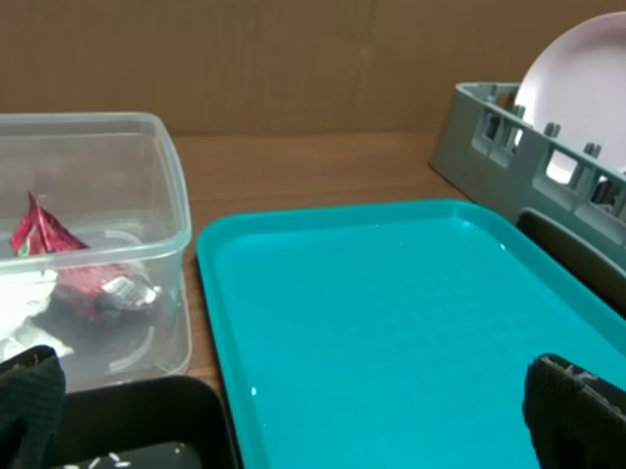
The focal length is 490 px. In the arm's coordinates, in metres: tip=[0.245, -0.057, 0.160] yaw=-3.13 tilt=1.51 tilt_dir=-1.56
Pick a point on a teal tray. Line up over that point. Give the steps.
Teal tray: at (389, 305)
Where the gripper would land: below the picture
Offset right in the picture ≈ 0.091 m
Offset up in the picture ≈ 0.218 m
Picture right, in the arm's axes = (cos(yaw), sin(yaw)) = (cos(-3.13), sin(-3.13)) = (-1.000, -0.012)
Picture up, in the arm's axes = (-sin(yaw), cos(yaw)) = (0.012, -1.000)
Move = offset right · picture right + offset up · picture up = 0.091 · (-1.000, -0.012) + 0.218 · (0.012, -1.000) = (-0.088, -0.219) m
New position = tip + move = (0.245, -0.057) + (-0.088, -0.219) = (0.157, -0.276) m
Distance to move = √((-0.088)² + (-0.219)²) = 0.236 m
Already lined up (within 0.02 m)? 0.236 ≥ 0.02, so no
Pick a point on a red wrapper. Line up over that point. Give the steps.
Red wrapper: at (42, 237)
Where the gripper would land: below the picture
Offset right in the picture ≈ -0.169 m
Offset up in the picture ≈ 0.223 m
Picture right, in the arm's axes = (cos(yaw), sin(yaw)) = (cos(-3.13), sin(-3.13)) = (-1.000, -0.012)
Picture up, in the arm's axes = (-sin(yaw), cos(yaw)) = (0.012, -1.000)
Move = offset right · picture right + offset up · picture up = -0.169 · (-1.000, -0.012) + 0.223 · (0.012, -1.000) = (0.172, -0.221) m
New position = tip + move = (0.245, -0.057) + (0.172, -0.221) = (0.417, -0.278) m
Distance to move = √(0.172² + (-0.221)²) = 0.280 m
Already lined up (within 0.02 m)? 0.280 ≥ 0.02, so no
